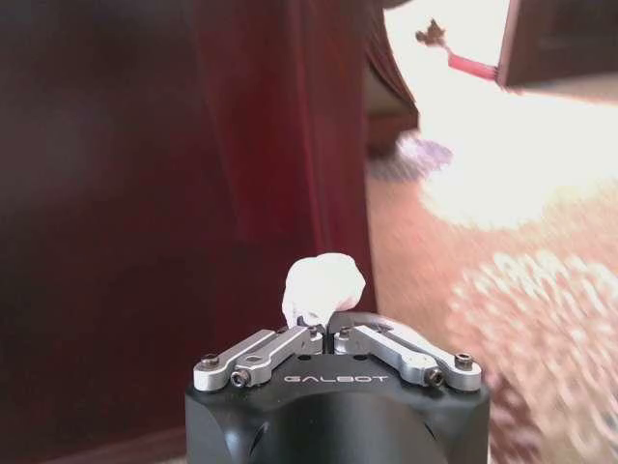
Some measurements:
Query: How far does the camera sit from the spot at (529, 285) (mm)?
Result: 807 mm
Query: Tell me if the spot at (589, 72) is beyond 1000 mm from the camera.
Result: Yes
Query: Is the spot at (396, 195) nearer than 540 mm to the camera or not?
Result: No
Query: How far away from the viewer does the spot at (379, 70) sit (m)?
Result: 1.157 m
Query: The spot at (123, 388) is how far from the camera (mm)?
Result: 608 mm
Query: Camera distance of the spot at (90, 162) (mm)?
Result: 607 mm
